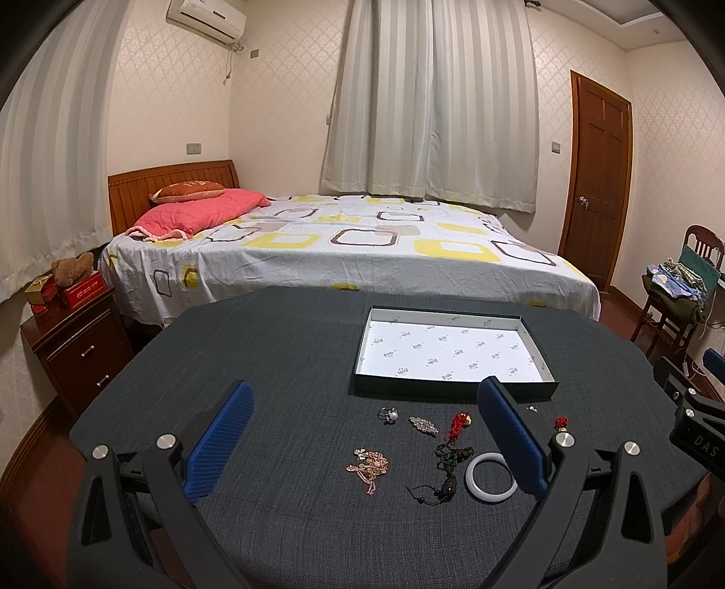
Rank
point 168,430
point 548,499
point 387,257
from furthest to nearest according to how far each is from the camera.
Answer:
point 387,257 → point 168,430 → point 548,499

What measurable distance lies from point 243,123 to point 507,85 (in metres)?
2.154

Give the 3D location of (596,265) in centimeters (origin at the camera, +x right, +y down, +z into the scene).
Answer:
(217.8, -36.5, 193.3)

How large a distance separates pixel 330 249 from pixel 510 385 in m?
0.606

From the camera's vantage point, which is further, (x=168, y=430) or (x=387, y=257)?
(x=387, y=257)

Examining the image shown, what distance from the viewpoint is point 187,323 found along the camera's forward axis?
0.542 metres

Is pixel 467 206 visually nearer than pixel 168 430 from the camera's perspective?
No

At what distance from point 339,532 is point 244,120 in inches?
102.41

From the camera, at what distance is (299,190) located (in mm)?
2069

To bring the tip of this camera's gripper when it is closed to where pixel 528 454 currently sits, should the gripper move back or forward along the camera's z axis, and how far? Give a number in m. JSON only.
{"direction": "back", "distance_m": 0.067}

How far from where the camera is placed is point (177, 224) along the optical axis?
1.019 metres

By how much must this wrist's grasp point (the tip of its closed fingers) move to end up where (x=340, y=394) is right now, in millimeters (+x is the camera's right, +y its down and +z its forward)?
(-38, 97, 261)

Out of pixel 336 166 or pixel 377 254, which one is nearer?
pixel 377 254

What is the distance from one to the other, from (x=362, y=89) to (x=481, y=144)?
3.178 feet

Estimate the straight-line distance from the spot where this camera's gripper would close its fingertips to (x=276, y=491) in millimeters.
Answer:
230

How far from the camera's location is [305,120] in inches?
70.86

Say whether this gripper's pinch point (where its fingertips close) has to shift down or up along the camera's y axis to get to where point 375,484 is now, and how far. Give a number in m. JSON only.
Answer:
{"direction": "down", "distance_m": 0.166}

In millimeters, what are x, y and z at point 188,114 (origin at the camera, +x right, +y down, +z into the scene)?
(-1283, -1366, 1331)

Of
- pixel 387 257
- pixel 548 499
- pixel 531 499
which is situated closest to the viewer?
pixel 548 499

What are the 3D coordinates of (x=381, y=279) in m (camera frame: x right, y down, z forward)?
(0.042, -0.069, 0.759)

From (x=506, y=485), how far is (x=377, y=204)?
5.432ft

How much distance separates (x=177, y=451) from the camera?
60 millimetres

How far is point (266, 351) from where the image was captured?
476mm

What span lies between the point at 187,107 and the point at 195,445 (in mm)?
2267

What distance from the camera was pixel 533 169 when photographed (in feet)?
5.483

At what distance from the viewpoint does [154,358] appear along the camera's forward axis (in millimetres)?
420

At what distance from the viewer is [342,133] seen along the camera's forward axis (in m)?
1.759
